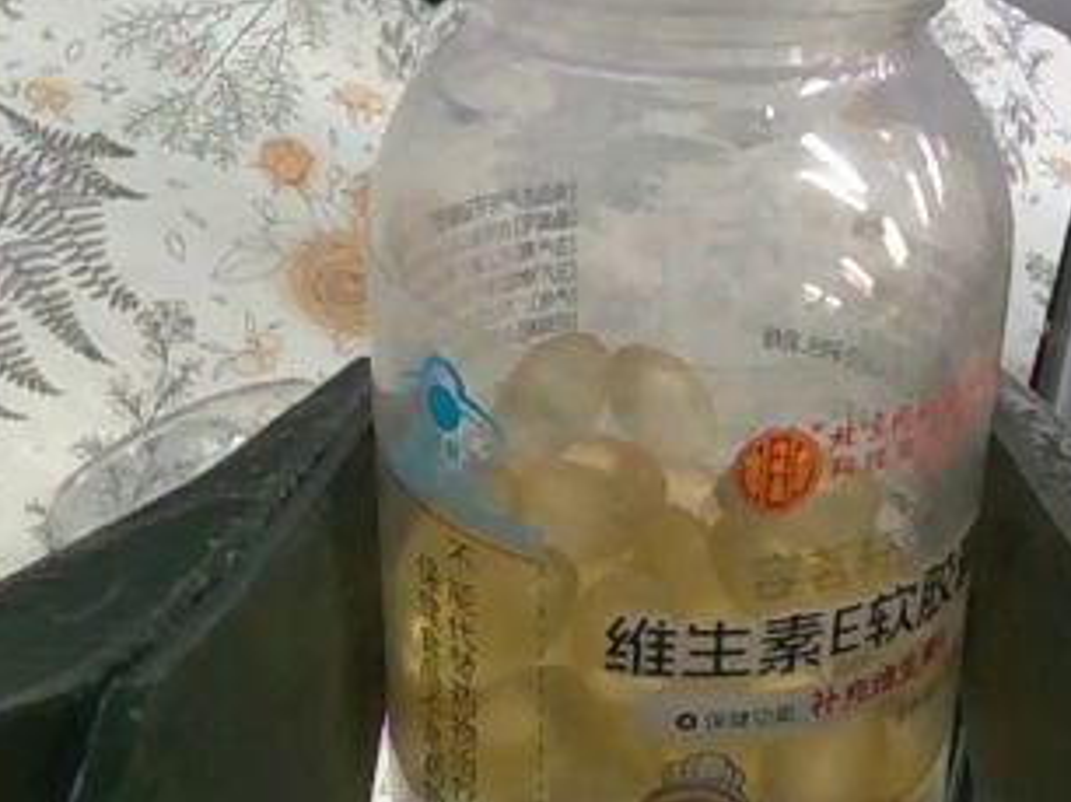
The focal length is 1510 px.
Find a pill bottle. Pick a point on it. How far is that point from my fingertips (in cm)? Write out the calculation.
Where the fingertips would meet: pixel (674, 395), depth ≈ 14.9 cm
Pill bottle: pixel (684, 180), depth ≈ 9.8 cm
Ahead = object depth − fingertip depth = 9.8 − 14.9 = -5.1 cm
Right of the fingertips ≈ 0.1 cm
Down from the fingertips ≈ -2.0 cm
Distance = √(ahead² + right² + down²) = √((-5.1)² + 0.1² + (-2.0)²) = 5.5 cm
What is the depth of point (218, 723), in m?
0.09
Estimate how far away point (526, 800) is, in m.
0.11
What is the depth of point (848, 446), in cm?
10.3
